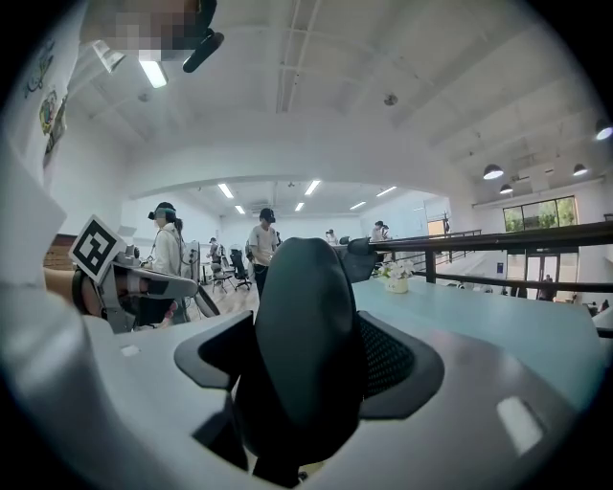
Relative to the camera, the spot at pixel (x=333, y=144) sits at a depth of 2.29 metres.
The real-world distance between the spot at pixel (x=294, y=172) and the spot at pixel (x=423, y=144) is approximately 3.81 metres.
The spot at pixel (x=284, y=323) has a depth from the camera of 0.09 metres.
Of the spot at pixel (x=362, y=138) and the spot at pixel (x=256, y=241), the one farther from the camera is the spot at pixel (x=362, y=138).
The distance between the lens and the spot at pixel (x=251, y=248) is 1.92 metres.
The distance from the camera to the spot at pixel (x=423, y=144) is 2.82 metres.
